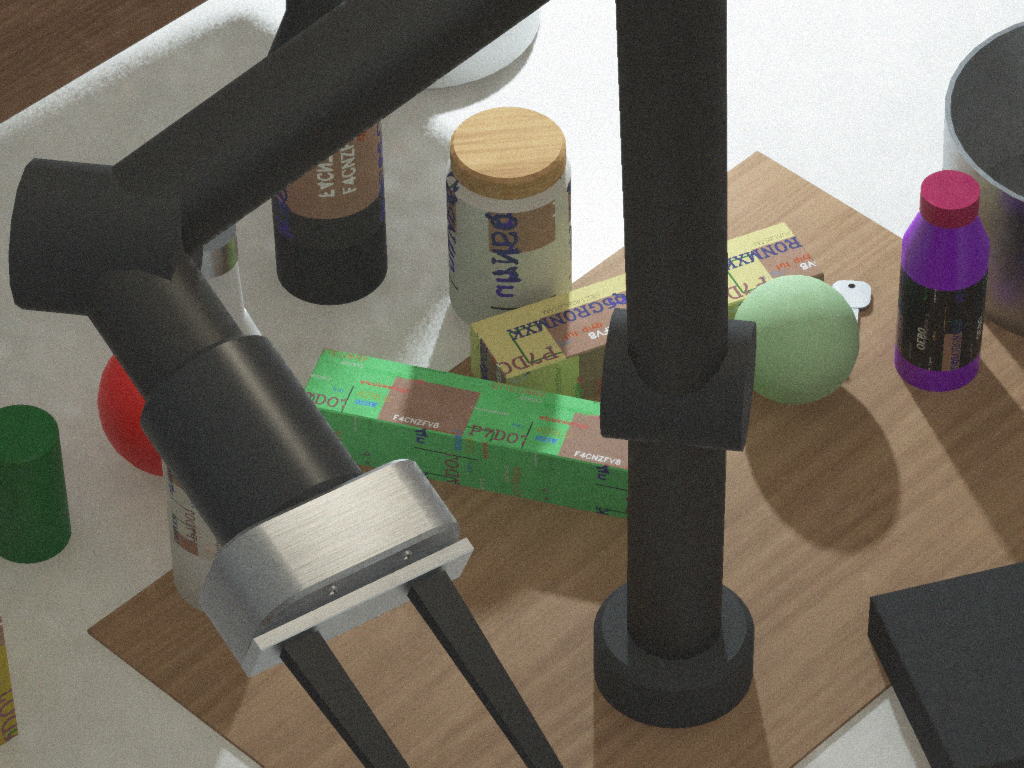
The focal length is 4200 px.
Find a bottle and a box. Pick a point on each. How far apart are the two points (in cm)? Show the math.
Bottle: at (942, 286), depth ≈ 213.5 cm
Box: at (473, 431), depth ≈ 212.0 cm
Difference across the image ≈ 24.9 cm
Depth difference = 213.5 − 212.0 = 1.5 cm
Straight-line distance = √(difference across the image² + depth difference²) = √(24.9² + 1.5²) = 24.9 cm
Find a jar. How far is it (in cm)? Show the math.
Location: (507, 212)
Edges: (506, 107), (513, 309)
Apparent size = √((513 − 506)² + (309 − 107)²) = 202 px
True size ≈ 10.6 cm
Depth = focal length × true size / apparent size = 4200 × 10.6 / 202 = 220.4 cm
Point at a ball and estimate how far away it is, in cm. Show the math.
Location: (800, 338)
Edges: (783, 276), (817, 399)
Apparent size = √((817 − 783)² + (399 − 276)²) = 128 px
True size ≈ 6.5 cm
Depth = focal length × true size / apparent size = 4200 × 6.5 / 128 = 213.3 cm
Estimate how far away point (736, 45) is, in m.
2.394
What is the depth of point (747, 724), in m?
2.025
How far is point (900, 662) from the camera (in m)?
2.017
